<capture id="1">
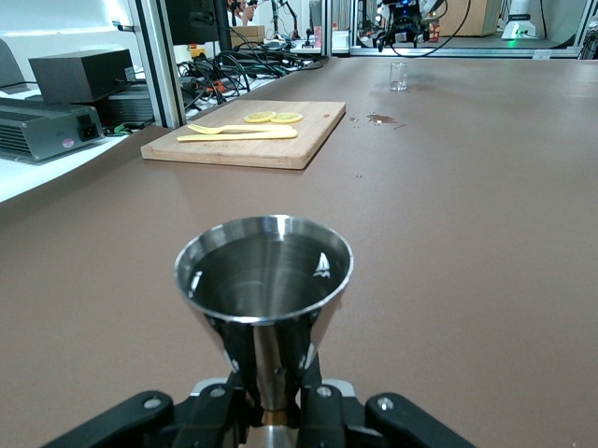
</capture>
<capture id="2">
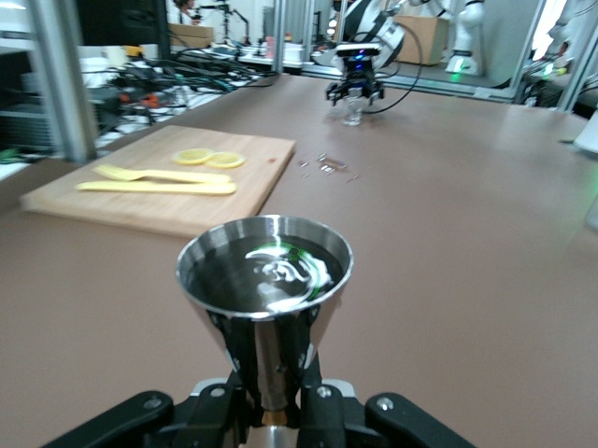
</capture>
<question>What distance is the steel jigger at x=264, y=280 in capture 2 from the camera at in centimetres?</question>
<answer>around 11.6 cm</answer>
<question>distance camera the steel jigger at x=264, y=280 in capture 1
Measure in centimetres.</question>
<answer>around 11.7 cm</answer>
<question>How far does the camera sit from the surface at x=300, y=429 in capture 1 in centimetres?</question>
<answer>around 9.2 cm</answer>
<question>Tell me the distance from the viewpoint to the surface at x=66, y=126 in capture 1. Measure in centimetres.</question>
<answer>around 54.4 cm</answer>
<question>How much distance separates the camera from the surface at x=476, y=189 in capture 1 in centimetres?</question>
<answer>around 39.8 cm</answer>
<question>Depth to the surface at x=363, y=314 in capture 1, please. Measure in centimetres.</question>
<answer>around 23.8 cm</answer>
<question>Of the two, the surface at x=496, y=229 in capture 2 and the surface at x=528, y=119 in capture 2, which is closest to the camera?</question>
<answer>the surface at x=496, y=229 in capture 2</answer>
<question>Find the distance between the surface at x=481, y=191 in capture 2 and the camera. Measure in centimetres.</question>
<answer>around 57.5 cm</answer>
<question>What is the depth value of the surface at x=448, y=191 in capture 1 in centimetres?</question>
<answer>around 39.7 cm</answer>
